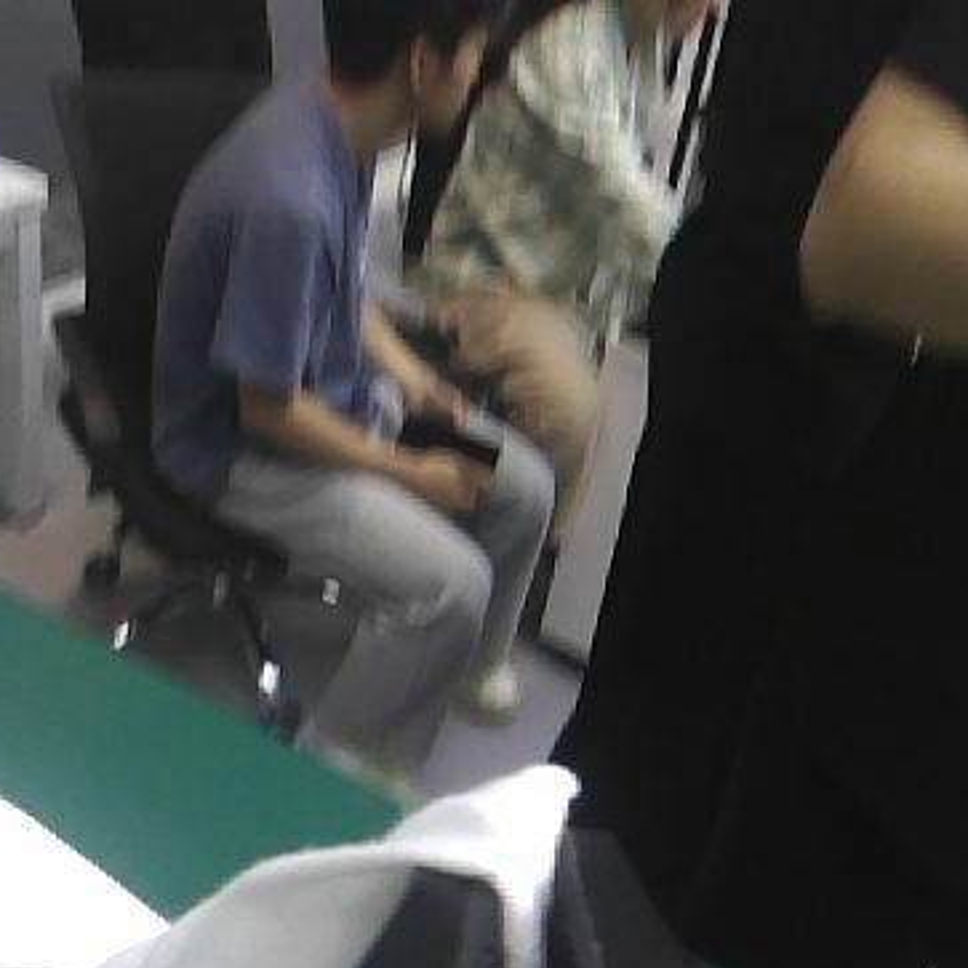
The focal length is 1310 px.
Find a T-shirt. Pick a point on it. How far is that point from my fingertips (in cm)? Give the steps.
Where the fingertips would meet: at (523, 924), depth ≈ 12.2 cm
T-shirt: at (260, 305), depth ≈ 152.6 cm
Forward = object depth - fingertip depth = 152.6 - 12.2 = 140.4 cm
Right of the fingertips ≈ -29.0 cm
Down from the fingertips ≈ -34.8 cm
Straight-line distance = √(forward² + right² + down²) = √(140.4² + (-29.0)² + (-34.8)²) = 147.5 cm
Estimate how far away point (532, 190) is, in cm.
203.5
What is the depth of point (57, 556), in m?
2.332
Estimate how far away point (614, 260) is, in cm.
206.2
